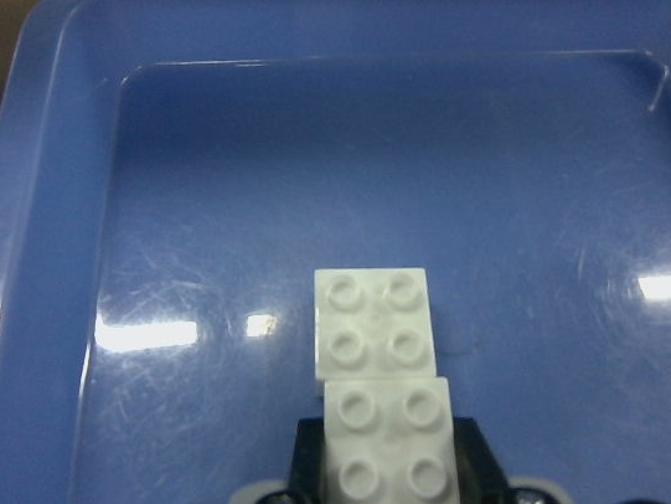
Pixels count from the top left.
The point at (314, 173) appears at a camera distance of 0.205 metres.
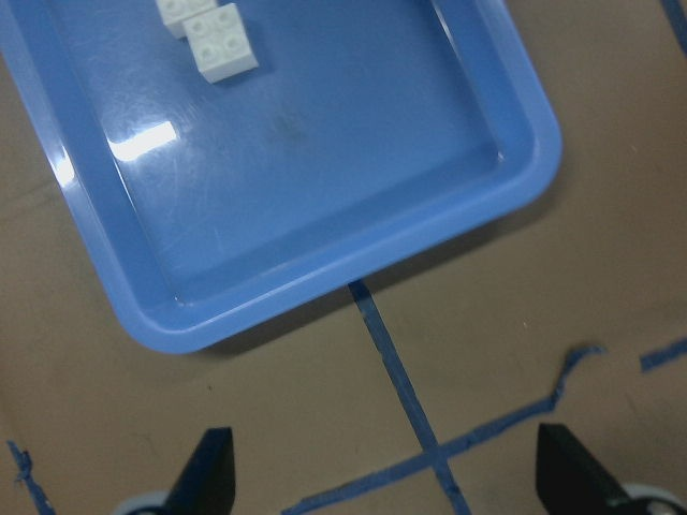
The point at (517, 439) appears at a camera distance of 0.300 metres.
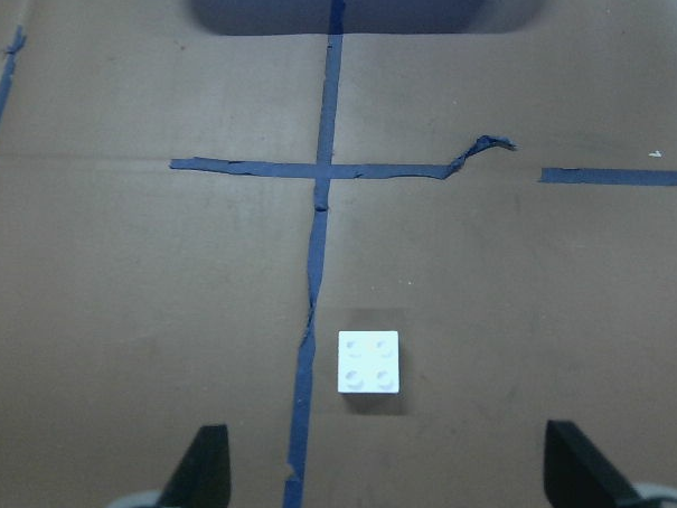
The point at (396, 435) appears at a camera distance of 0.283 metres.
